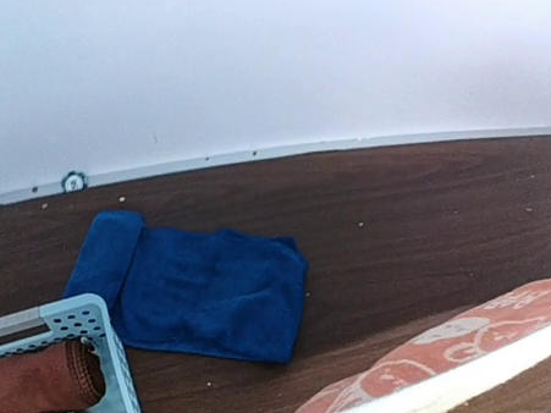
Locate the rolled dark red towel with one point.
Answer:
column 26, row 378
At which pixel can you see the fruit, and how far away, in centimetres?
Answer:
I don't see any fruit in this image.
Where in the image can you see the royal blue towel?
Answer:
column 196, row 290
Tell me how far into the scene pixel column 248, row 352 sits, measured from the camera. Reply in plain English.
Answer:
Maybe 38.5 cm.
